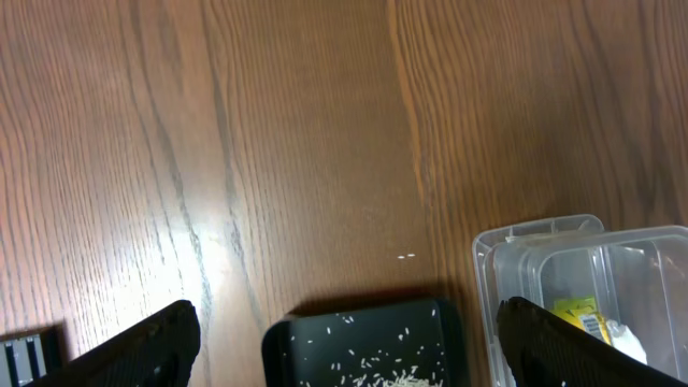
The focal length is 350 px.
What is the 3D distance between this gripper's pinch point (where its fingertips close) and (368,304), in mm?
281

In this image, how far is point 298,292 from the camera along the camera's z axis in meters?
0.361

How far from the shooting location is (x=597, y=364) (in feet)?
0.197

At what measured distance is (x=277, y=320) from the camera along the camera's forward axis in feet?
1.179

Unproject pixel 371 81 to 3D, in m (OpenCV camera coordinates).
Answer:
(0.026, -0.120, 0.369)

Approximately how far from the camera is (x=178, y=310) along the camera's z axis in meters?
0.086

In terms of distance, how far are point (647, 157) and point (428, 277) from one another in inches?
10.88

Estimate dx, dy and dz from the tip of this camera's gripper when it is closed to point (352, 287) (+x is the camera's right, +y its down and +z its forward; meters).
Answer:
(0.007, 0.063, 0.267)

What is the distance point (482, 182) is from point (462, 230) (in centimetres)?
5.6

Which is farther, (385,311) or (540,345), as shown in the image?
(385,311)

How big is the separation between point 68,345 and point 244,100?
1.008 ft

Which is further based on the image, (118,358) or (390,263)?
(390,263)

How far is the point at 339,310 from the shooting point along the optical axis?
0.362 m

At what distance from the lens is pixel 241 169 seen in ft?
1.187

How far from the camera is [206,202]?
1.180 ft

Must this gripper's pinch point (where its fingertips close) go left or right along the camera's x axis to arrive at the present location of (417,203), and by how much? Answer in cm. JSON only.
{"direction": "right", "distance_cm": 7.5}

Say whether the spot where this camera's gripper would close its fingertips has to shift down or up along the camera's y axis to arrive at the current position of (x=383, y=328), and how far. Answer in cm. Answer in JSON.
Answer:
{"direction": "down", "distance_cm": 10.5}

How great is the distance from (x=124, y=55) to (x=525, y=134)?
43.2 centimetres

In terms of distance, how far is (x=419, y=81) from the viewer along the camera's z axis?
0.371 metres

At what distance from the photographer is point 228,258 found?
359 mm

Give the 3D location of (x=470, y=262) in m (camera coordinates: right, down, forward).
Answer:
(0.130, 0.072, 0.368)

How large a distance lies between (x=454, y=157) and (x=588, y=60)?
18.6 cm

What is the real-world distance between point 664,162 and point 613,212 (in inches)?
3.19

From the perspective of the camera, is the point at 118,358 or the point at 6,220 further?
the point at 6,220

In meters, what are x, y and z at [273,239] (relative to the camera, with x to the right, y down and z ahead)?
(-0.076, 0.046, 0.361)
